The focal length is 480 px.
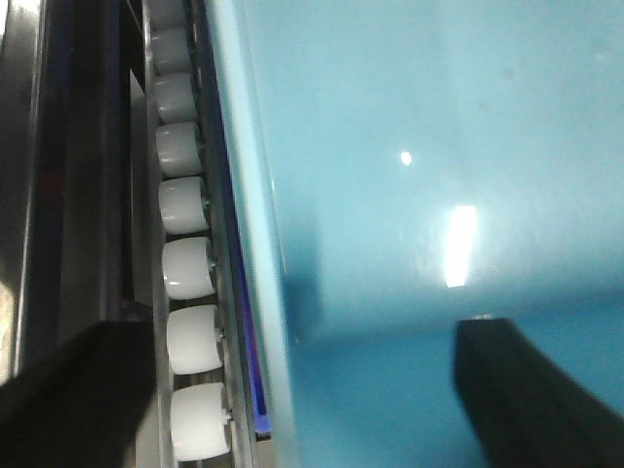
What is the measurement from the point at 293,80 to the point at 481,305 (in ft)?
0.433

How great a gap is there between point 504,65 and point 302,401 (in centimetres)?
17.3

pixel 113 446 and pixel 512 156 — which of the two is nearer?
pixel 113 446

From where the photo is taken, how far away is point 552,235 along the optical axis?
8.55 inches

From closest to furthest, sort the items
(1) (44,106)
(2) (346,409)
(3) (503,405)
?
(3) (503,405) < (2) (346,409) < (1) (44,106)

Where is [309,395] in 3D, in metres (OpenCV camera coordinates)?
(0.003, 0.076, 0.200)

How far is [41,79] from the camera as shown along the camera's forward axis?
0.267 metres

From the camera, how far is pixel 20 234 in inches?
9.21

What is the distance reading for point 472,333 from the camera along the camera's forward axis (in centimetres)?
9.8

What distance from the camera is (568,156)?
0.717 feet

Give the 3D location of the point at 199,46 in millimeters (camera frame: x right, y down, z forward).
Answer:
(-62, -101, 292)

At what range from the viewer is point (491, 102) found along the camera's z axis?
0.221 meters

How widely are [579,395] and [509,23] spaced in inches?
7.50

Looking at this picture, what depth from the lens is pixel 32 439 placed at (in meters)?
0.074

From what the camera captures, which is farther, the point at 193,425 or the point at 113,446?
the point at 193,425

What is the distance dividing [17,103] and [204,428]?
192 mm

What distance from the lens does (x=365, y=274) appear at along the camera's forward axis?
0.707 ft

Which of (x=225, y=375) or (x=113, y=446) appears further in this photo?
(x=225, y=375)

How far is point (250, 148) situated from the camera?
0.122m

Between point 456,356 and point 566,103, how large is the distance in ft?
0.549

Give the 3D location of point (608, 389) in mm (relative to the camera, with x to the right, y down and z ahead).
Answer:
(116, 67, 182)

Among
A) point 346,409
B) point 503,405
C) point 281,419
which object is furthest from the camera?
point 346,409

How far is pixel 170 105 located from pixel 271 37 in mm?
88
